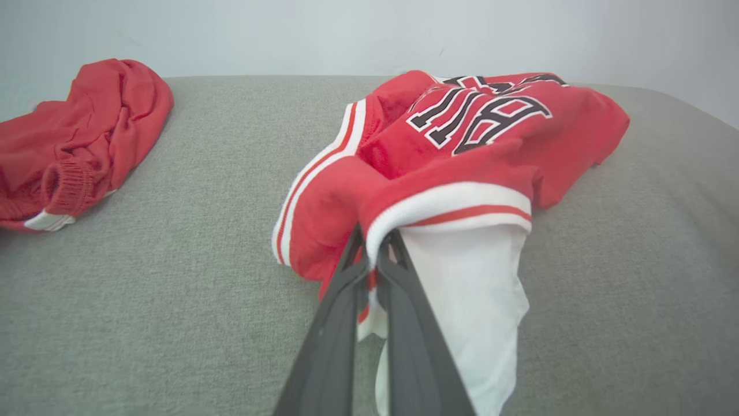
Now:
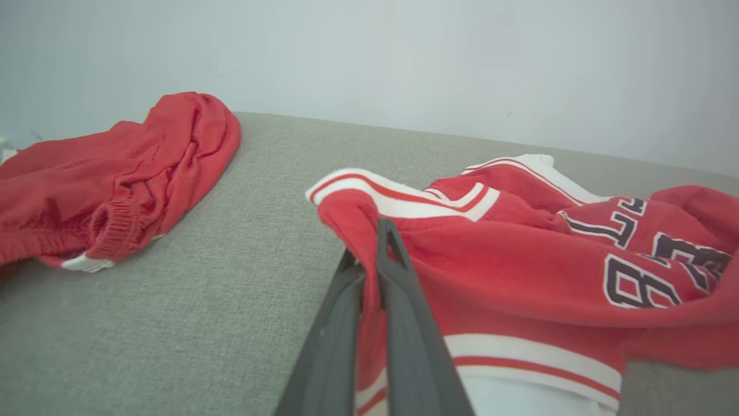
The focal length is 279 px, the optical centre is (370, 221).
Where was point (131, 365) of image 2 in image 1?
[113, 291]
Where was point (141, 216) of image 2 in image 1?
[91, 172]
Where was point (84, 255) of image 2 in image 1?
[44, 211]
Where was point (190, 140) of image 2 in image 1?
[121, 104]
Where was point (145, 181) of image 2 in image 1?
[86, 147]
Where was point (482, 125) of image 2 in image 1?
[415, 66]
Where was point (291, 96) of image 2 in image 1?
[220, 57]
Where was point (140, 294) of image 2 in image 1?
[106, 239]
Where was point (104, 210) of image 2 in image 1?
[53, 169]
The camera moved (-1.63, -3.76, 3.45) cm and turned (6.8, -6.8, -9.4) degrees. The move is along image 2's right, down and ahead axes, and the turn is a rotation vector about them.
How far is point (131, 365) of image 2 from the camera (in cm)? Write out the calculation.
Same point in image 1: (113, 291)
Lens distortion: too large to triangulate
Depth by eye ≈ 13.9 cm
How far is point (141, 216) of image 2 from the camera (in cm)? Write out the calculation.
Same point in image 1: (91, 172)
Lens distortion: too large to triangulate
Depth by eye ≈ 17.8 cm
